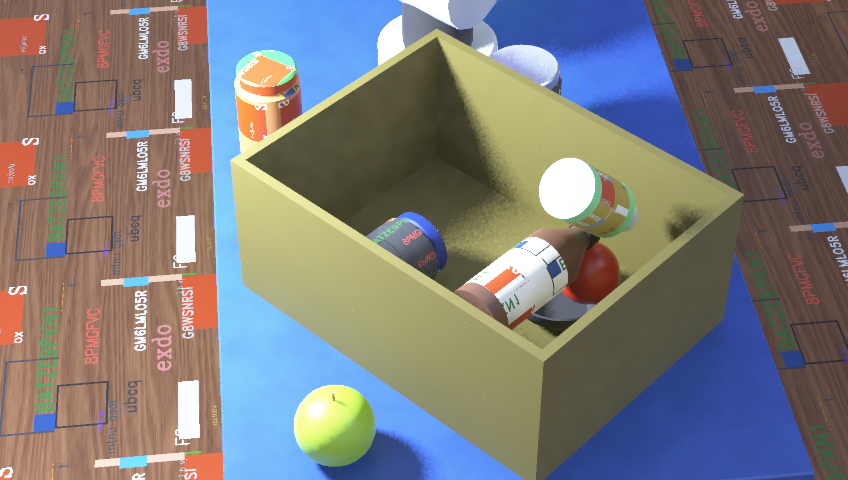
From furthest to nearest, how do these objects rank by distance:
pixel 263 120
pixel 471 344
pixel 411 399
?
pixel 263 120 > pixel 411 399 > pixel 471 344

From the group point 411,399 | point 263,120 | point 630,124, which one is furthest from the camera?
point 630,124

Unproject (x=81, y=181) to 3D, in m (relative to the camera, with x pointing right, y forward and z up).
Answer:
(-0.584, 2.932, 0.100)

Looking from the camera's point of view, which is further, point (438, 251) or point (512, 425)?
point (438, 251)

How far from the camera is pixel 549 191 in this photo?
63.44 inches

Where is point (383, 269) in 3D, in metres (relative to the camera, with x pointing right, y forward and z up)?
(-0.038, 1.591, -0.027)

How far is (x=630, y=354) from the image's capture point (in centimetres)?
162.2

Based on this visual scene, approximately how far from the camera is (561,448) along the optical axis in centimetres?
160.4

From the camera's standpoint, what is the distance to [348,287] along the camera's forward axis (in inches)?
65.04

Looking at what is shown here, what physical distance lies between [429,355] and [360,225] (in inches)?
11.46

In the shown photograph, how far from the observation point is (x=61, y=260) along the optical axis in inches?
109.72

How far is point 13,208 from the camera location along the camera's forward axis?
113.41 inches

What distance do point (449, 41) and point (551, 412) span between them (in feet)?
1.546

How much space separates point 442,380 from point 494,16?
68.2 cm

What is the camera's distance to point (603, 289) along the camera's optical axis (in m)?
1.703

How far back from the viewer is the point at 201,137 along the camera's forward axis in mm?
3019

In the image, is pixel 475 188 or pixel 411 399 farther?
pixel 475 188

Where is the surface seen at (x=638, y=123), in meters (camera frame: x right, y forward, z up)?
(0.250, 1.999, 0.136)

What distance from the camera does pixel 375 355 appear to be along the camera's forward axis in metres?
1.683

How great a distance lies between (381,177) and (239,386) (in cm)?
31.6

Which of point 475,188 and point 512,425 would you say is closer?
point 512,425

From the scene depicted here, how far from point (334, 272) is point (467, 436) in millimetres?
202

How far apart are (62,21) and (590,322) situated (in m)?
2.005
